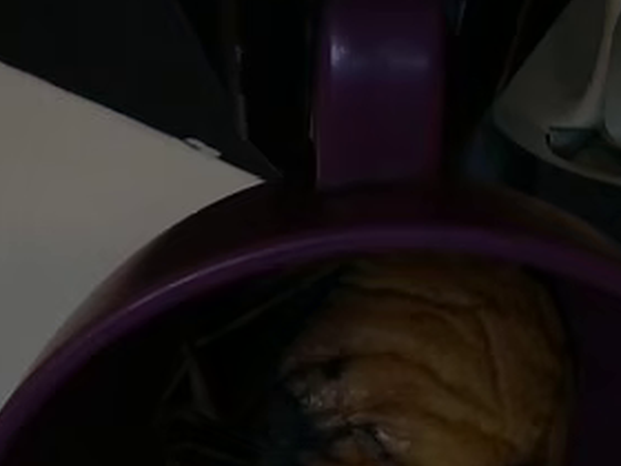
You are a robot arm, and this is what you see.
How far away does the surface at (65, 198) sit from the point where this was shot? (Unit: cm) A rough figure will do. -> ~66 centimetres
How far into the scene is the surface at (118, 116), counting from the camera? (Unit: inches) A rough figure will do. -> ~26 inches
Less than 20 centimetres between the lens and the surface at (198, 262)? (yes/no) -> Yes
